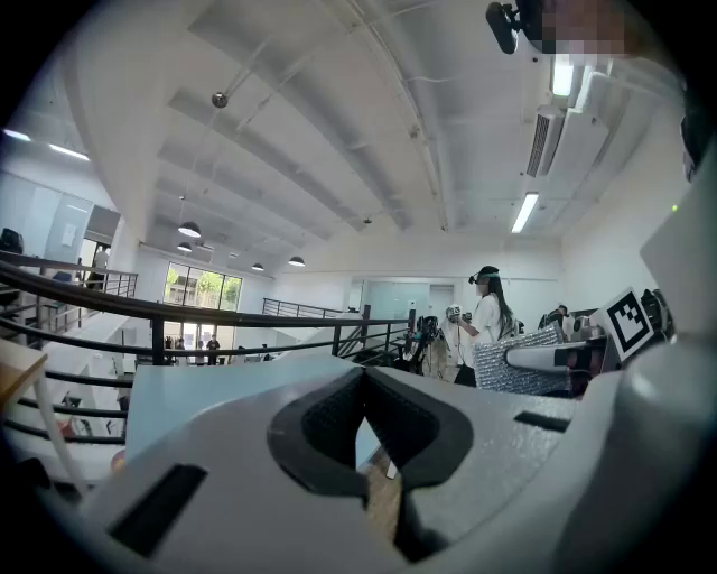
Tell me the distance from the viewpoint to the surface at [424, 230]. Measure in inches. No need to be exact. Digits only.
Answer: 182
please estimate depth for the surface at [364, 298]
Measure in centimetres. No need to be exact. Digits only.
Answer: 581
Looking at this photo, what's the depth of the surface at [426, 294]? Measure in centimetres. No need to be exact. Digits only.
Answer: 496
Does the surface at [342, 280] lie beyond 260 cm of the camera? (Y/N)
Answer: Y
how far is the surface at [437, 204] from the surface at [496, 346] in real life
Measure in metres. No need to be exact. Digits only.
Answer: 3.83
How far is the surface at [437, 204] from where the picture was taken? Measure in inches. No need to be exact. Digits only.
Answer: 127
